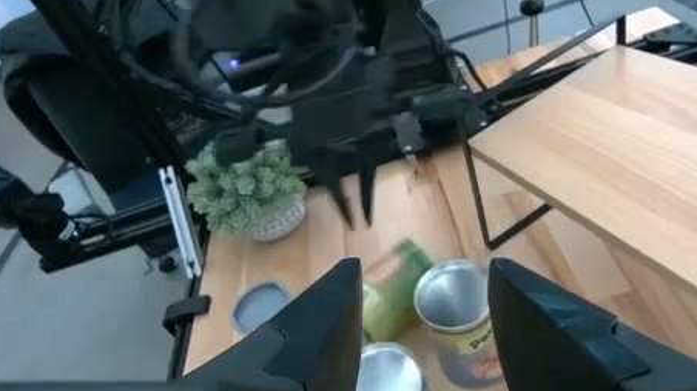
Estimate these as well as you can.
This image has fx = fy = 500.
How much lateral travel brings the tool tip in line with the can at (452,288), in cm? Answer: 4.4 cm to the right
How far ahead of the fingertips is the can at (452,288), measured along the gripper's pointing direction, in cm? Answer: 25.9 cm
